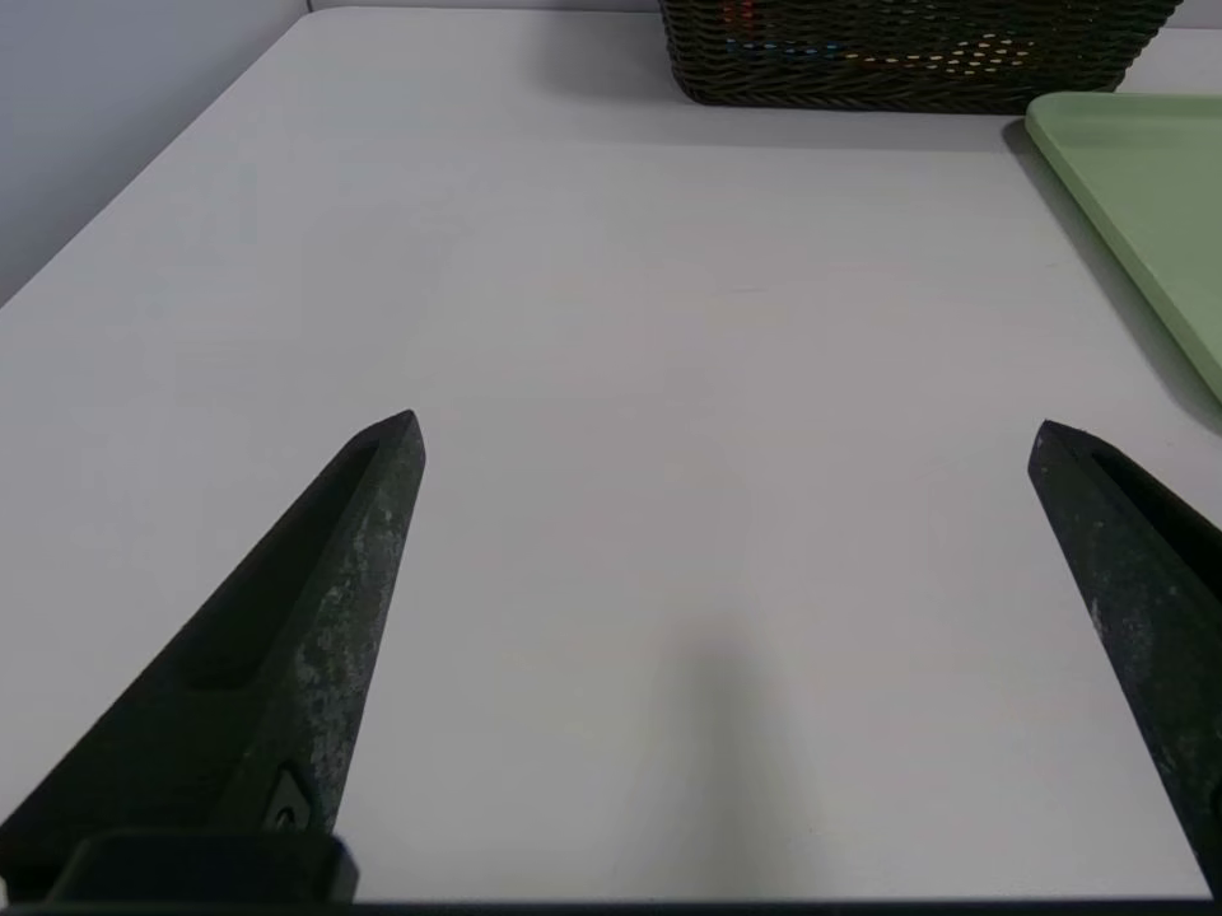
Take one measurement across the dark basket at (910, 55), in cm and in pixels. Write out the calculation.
Physical span ≈ 23.6 cm
Opposite edges: (671, 56), (1136, 56)
Span in the image = 1136 - 671 = 465 px
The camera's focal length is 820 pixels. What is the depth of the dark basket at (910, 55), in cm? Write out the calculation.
Distance from the camera = focal length * physical span / span in the image = 820 * 23.6 / 465 = 41.6 cm
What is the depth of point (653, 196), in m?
0.366
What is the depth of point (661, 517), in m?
0.231
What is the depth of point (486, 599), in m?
0.209
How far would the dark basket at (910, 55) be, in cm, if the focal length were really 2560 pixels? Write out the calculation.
Distance from the camera = focal length * physical span / span in the image = 2560 * 23.6 / 465 = 129.9 cm
